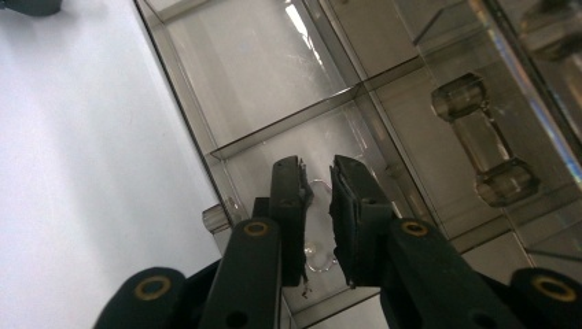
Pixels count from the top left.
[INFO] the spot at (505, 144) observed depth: 7.7 cm
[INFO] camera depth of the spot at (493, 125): 7.7 cm
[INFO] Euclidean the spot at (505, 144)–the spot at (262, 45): 10.4 cm
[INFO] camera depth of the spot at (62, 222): 12.9 cm
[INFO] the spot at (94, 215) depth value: 12.9 cm
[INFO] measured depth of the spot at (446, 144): 13.1 cm
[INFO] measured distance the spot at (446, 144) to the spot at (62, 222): 17.1 cm
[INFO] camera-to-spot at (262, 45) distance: 13.8 cm
